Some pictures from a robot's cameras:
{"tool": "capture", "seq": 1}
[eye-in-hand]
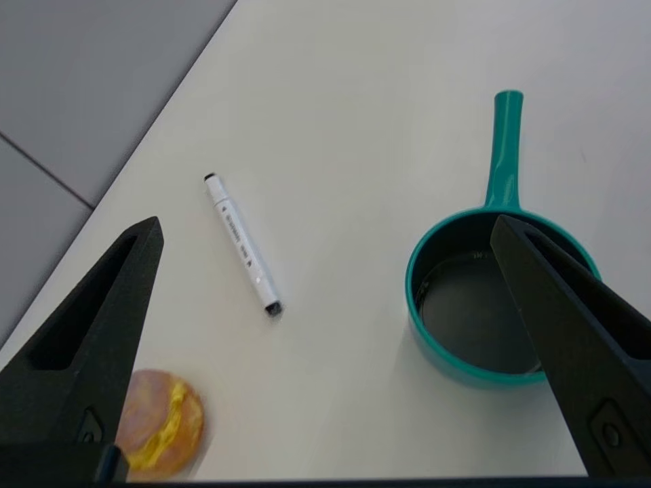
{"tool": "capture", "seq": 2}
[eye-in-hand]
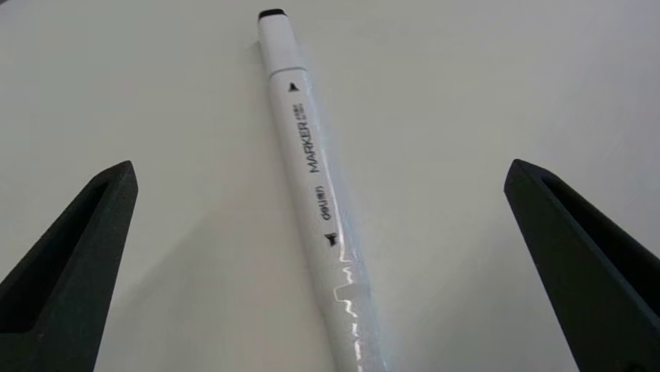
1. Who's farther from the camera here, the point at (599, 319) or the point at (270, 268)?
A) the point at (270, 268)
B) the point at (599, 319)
A
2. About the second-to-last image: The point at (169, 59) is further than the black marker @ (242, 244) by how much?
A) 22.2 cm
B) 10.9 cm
B
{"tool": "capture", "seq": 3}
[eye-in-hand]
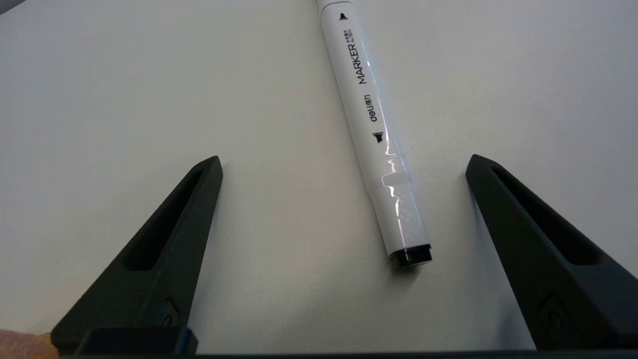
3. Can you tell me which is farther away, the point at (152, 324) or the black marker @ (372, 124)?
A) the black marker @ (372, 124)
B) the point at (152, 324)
A
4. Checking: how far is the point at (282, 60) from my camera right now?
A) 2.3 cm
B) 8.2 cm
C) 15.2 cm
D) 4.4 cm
C
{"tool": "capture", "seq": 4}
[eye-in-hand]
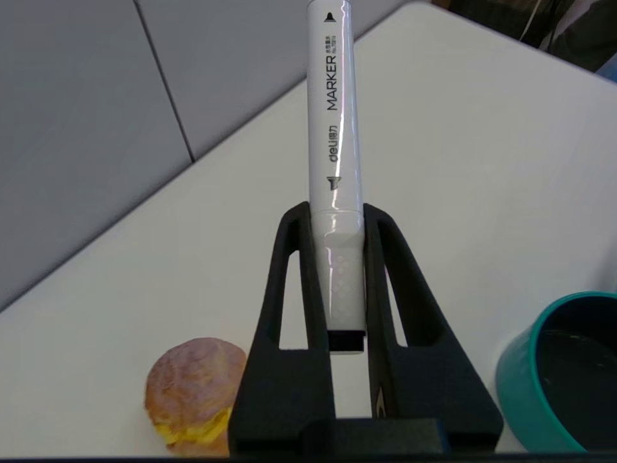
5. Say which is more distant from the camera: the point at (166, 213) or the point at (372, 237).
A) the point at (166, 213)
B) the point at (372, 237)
A
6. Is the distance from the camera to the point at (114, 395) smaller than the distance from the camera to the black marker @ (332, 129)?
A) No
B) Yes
A
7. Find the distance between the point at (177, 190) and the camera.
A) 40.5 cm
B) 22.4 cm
A
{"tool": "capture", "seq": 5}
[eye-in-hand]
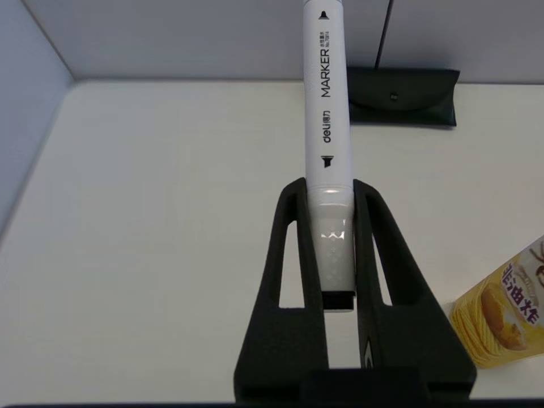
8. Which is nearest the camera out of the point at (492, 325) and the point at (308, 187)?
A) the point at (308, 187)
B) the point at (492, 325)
A
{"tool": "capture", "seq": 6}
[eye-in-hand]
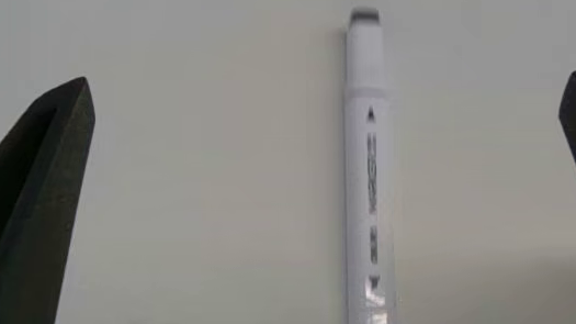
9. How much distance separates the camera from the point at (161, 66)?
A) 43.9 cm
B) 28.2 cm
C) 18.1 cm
B
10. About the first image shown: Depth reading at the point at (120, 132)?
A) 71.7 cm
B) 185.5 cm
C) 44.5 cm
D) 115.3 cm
C
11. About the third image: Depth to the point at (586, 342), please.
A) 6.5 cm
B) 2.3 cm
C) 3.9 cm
A
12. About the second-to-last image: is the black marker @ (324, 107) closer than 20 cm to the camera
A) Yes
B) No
A
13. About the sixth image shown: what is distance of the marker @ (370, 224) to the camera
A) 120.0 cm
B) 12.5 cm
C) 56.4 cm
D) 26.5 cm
D
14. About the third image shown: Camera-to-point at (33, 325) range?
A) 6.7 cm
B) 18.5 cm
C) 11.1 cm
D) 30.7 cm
C
